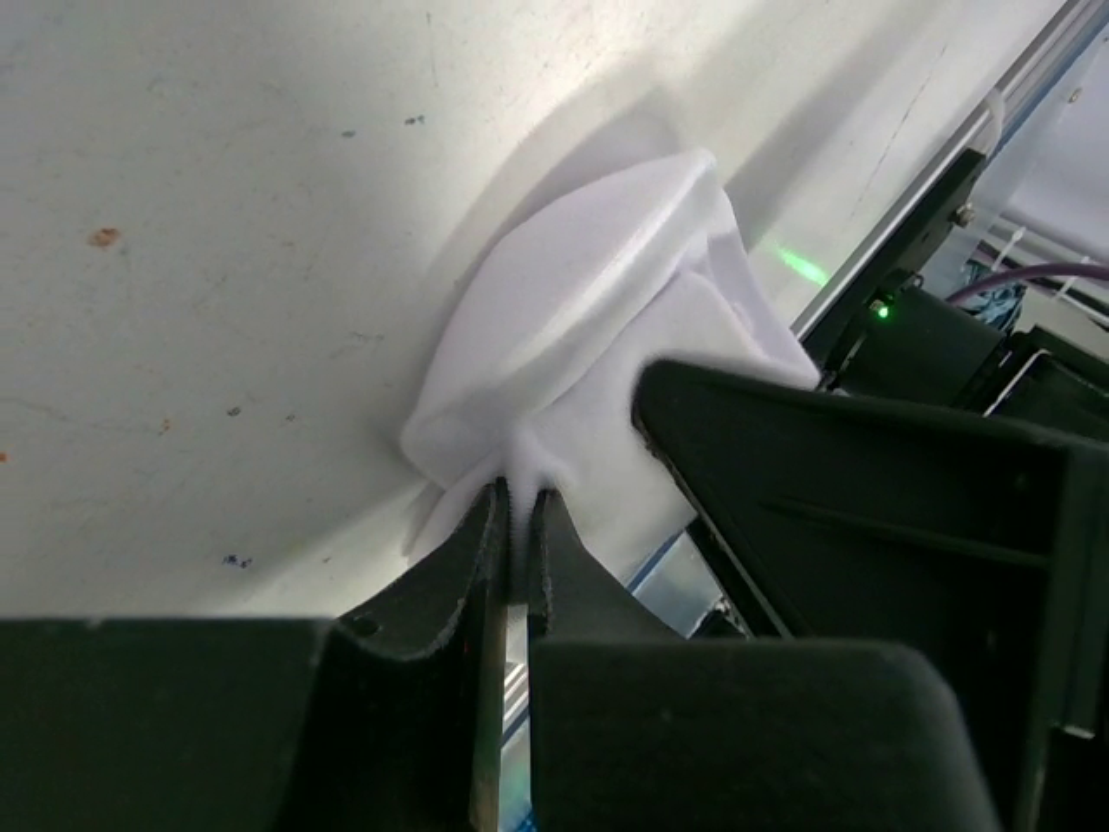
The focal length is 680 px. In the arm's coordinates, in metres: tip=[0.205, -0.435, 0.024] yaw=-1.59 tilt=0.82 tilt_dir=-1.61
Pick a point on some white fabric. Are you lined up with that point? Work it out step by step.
White fabric: at (629, 273)
Going straight down, the gripper lands at: (477, 460)
Gap right in the image ≈ 0.031 m
Gap up in the image ≈ 0.044 m
Image right, in the arm's axes = (cos(yaw), sin(yaw)) = (cos(-1.59), sin(-1.59)) = (-0.019, -1.000)
Image up, in the arm's axes = (-sin(yaw), cos(yaw)) = (1.000, -0.019)
Move = gap right × image right + gap up × image up = 0.031 × (-0.019, -1.000) + 0.044 × (1.000, -0.019) = (0.043, -0.032) m
Target = tip + move = (0.205, -0.435) + (0.043, -0.032) = (0.248, -0.467) m
Length of the move = √(0.043² + (-0.032)²) = 0.054 m
Lined up (within 0.02 m)? 0.054 ≥ 0.02, so no
